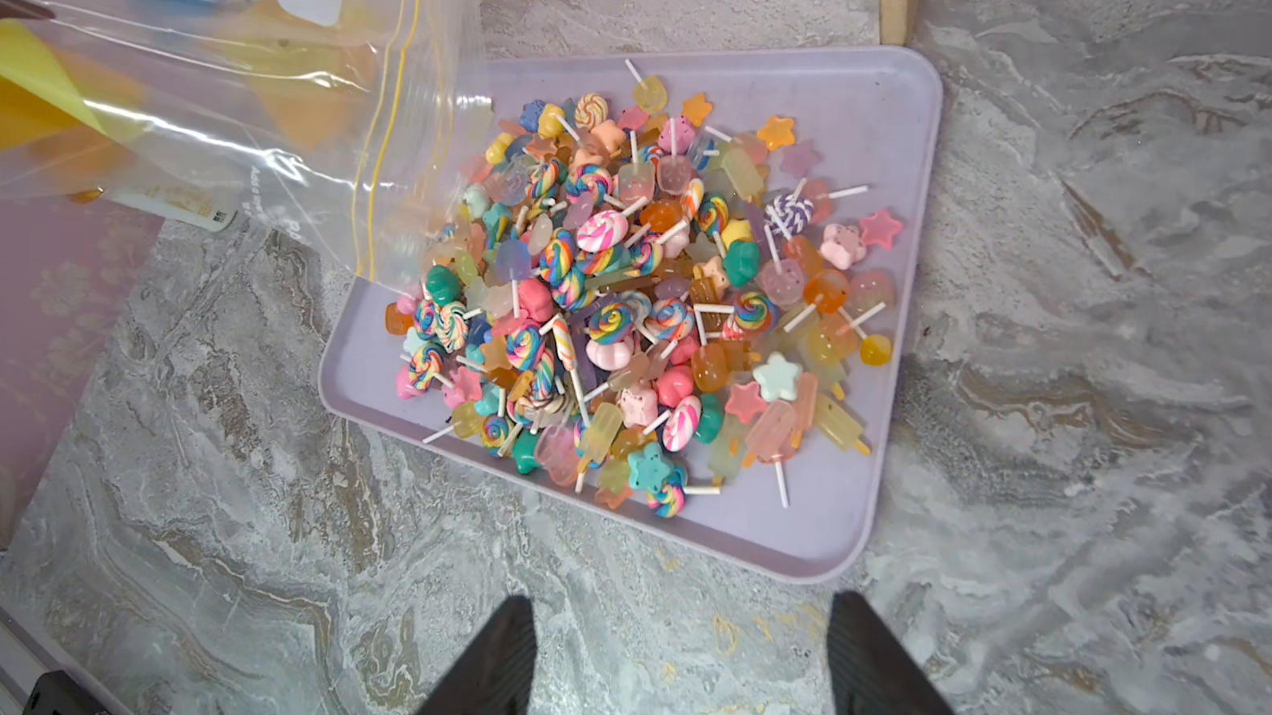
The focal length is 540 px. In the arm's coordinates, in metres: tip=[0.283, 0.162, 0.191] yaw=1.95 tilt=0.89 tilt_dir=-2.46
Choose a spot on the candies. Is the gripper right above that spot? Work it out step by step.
Candies: at (637, 295)
Where the gripper would land: (804, 577)
Error right in the picture: about -0.075 m
Error up in the picture: about 0.130 m
Picture right, in the arm's axes = (cos(yaw), sin(yaw)) = (cos(1.95), sin(1.95)) = (-0.370, 0.929)
Picture up, in the arm's axes = (-sin(yaw), cos(yaw)) = (-0.929, -0.370)
Move = error right * picture right + error up * picture up = -0.075 * (-0.370, 0.929) + 0.130 * (-0.929, -0.370) = (-0.093, -0.118) m
Goal = tip + move = (0.283, 0.162) + (-0.093, -0.118) = (0.190, 0.044) m
Distance to move = sqrt((-0.093)^2 + (-0.118)^2) = 0.150 m
Lined up (within 0.02 m)? 0.150 >= 0.02, so no
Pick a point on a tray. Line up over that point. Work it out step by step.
Tray: at (803, 521)
Where the gripper would land: (804, 577)
Error right in the picture: about 0.000 m
Error up in the picture: about 0.022 m
Picture right, in the arm's axes = (cos(yaw), sin(yaw)) = (cos(1.95), sin(1.95)) = (-0.370, 0.929)
Picture up, in the arm's axes = (-sin(yaw), cos(yaw)) = (-0.929, -0.370)
Move = error right * picture right + error up * picture up = 0.000 * (-0.370, 0.929) + 0.022 * (-0.929, -0.370) = (-0.020, -0.008) m
Goal = tip + move = (0.283, 0.162) + (-0.020, -0.008) = (0.263, 0.154) m
Distance to move = sqrt((-0.020)^2 + (-0.008)^2) = 0.022 m
Lined up to begin with (within 0.02 m)? 0.022 >= 0.02, so no
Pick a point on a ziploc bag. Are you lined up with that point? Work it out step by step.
Ziploc bag: at (195, 56)
Where the gripper would land: (804, 577)
Error right in the picture: about -0.168 m
Error up in the picture: about 0.157 m
Picture right, in the arm's axes = (cos(yaw), sin(yaw)) = (cos(1.95), sin(1.95)) = (-0.370, 0.929)
Picture up, in the arm's axes = (-sin(yaw), cos(yaw)) = (-0.929, -0.370)
Move = error right * picture right + error up * picture up = -0.168 * (-0.370, 0.929) + 0.157 * (-0.929, -0.370) = (-0.084, -0.214) m
Goal = tip + move = (0.283, 0.162) + (-0.084, -0.214) = (0.199, -0.052) m
Distance to move = sqrt((-0.084)^2 + (-0.214)^2) = 0.230 m
Lined up (within 0.02 m)? 0.230 >= 0.02, so no
